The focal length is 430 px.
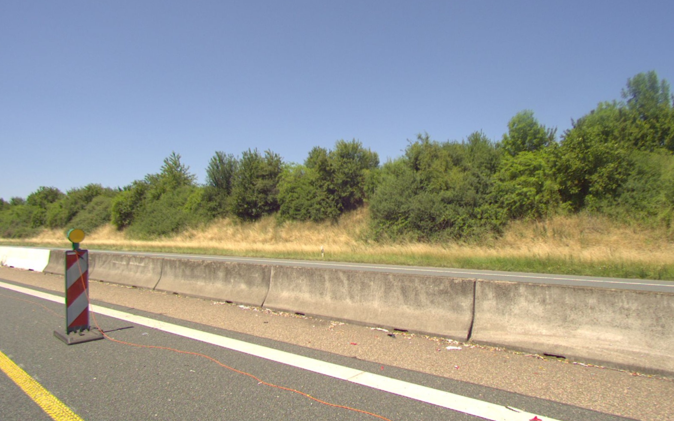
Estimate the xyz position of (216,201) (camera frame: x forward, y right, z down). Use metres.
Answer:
(50.06, -14.05, -1.02)

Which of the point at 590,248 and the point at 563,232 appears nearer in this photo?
the point at 590,248

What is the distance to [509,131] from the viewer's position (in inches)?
1690

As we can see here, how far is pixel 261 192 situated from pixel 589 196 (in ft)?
98.9

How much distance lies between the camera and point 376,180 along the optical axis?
121 feet

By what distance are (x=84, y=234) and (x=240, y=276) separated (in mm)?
68450

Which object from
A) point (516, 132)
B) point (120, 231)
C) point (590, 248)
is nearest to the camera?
point (590, 248)

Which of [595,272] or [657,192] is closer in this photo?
[595,272]

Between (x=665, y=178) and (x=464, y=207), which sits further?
(x=464, y=207)

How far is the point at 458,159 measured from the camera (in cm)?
3265

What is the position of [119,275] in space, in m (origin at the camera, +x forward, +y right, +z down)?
(11.68, -5.94, 1.74)

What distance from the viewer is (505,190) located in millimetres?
28412

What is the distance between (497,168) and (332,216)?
14335mm

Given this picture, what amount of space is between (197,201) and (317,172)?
19.5m

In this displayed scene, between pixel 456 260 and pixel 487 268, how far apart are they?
5.87 ft

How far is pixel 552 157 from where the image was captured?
92.2 ft

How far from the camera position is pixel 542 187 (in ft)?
89.2

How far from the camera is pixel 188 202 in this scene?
5229 cm

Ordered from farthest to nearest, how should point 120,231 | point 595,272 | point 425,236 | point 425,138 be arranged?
point 120,231
point 425,138
point 425,236
point 595,272

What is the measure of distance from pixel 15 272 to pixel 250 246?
2430 centimetres

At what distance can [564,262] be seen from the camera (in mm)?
20199

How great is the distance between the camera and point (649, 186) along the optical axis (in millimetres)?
24489

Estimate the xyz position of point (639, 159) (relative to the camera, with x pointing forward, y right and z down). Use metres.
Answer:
(25.77, 18.22, -3.01)
